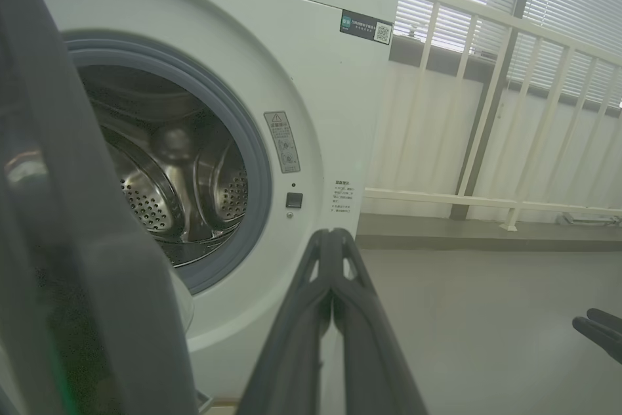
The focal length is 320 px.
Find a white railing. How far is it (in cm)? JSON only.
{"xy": [525, 197], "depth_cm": 164.4}
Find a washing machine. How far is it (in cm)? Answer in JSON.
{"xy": [227, 43], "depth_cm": 34.8}
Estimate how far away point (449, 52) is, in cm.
132.7
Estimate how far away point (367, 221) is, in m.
1.487
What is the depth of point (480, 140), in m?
1.491
